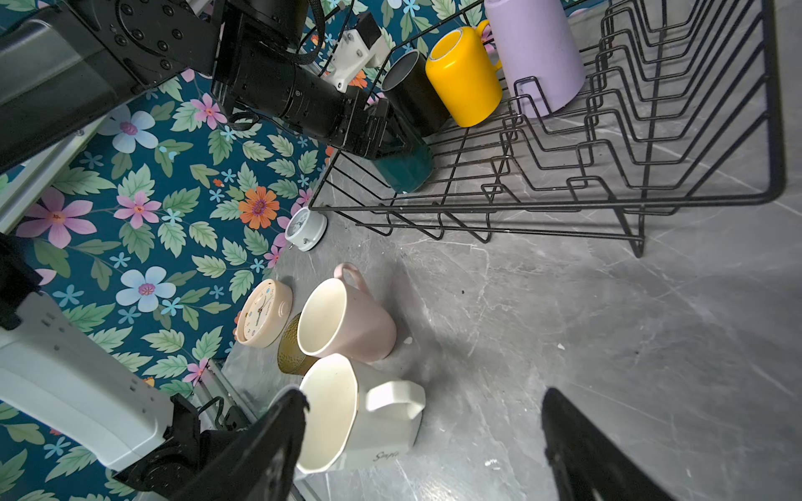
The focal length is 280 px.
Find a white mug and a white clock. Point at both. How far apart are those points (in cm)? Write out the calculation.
White mug: at (363, 416), depth ≈ 22.7 cm
White clock: at (305, 230), depth ≈ 57.9 cm
Difference across the image ≈ 24.5 cm
Depth difference = 57.9 - 22.7 = 35.2 cm
Straight-line distance = sqrt(difference across the image^2 + depth difference^2) = sqrt(24.5^2 + 35.2^2) = 42.9 cm
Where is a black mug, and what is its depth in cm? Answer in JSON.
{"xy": [407, 89], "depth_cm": 42.3}
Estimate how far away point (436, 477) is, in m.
0.27
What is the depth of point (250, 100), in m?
0.26
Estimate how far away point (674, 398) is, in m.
0.20
